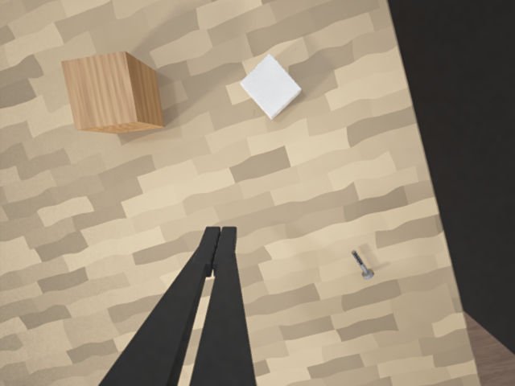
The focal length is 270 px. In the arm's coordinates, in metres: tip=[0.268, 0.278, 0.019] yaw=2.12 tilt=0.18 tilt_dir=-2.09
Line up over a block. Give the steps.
Block: pixel (270, 86)
Spot straight below the gripper: (242, 201)
Gap right in the image ≈ 0.022 m
Gap up in the image ≈ 0.087 m
Image right, in the arm's axes = (cos(yaw), sin(yaw)) = (cos(2.12), sin(2.12)) = (-0.522, 0.853)
Image up, in the arm's axes = (-sin(yaw), cos(yaw)) = (-0.853, -0.522)
Move = gap right * image right + gap up * image up = 0.022 * (-0.522, 0.853) + 0.087 * (-0.853, -0.522) = (-0.086, -0.027) m
New position = tip + move = (0.268, 0.278) + (-0.086, -0.027) = (0.182, 0.251) m
Length of the move = sqrt((-0.086)^2 + (-0.027)^2) = 0.090 m
Lined up before the move (within 0.02 m)? 0.090 >= 0.02, so no
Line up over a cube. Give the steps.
Cube: pixel (113, 93)
Spot straight below the gripper: (242, 201)
Gap right in the image ≈ -0.078 m
Gap up in the image ≈ 0.077 m
Image right, in the arm's axes = (cos(yaw), sin(yaw)) = (cos(2.12), sin(2.12)) = (-0.522, 0.853)
Image up, in the arm's axes = (-sin(yaw), cos(yaw)) = (-0.853, -0.522)
Move = gap right * image right + gap up * image up = -0.078 * (-0.522, 0.853) + 0.077 * (-0.853, -0.522) = (-0.025, -0.107) m
New position = tip + move = (0.268, 0.278) + (-0.025, -0.107) = (0.243, 0.171) m
Length of the move = sqrt((-0.025)^2 + (-0.107)^2) = 0.110 m
Lined up before the move (within 0.02 m)? 0.110 >= 0.02, so no
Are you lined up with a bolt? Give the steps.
Bolt: pixel (366, 271)
Spot straight below the gripper: (242, 201)
Gap right in the image ≈ 0.102 m
Gap up in the image ≈ -0.053 m
Image right, in the arm's axes = (cos(yaw), sin(yaw)) = (cos(2.12), sin(2.12)) = (-0.522, 0.853)
Image up, in the arm's axes = (-sin(yaw), cos(yaw)) = (-0.853, -0.522)
Move = gap right * image right + gap up * image up = 0.102 * (-0.522, 0.853) + (-0.053) * (-0.853, -0.522) = (-0.008, 0.115) m
New position = tip + move = (0.268, 0.278) + (-0.008, 0.115) = (0.260, 0.393) m
Length of the move = sqrt((-0.008)^2 + 0.115^2) = 0.115 m
Lined up (within 0.02 m)? 0.115 >= 0.02, so no
